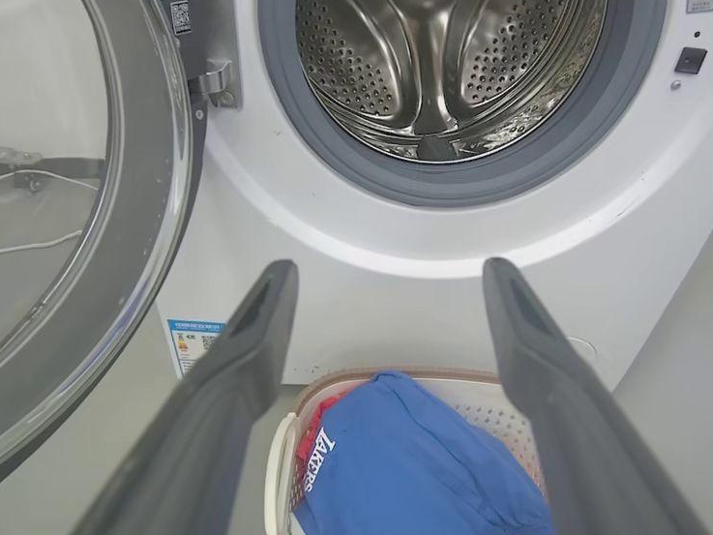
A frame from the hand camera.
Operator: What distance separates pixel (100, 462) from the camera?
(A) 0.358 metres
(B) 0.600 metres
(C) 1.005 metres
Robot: (B) 0.600 metres
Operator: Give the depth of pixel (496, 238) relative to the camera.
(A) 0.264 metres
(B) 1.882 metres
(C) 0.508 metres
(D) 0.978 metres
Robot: (C) 0.508 metres
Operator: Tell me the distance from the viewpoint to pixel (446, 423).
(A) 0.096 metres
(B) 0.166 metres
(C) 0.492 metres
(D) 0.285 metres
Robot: (C) 0.492 metres
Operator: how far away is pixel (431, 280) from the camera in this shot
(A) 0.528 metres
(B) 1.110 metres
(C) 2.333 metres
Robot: (A) 0.528 metres
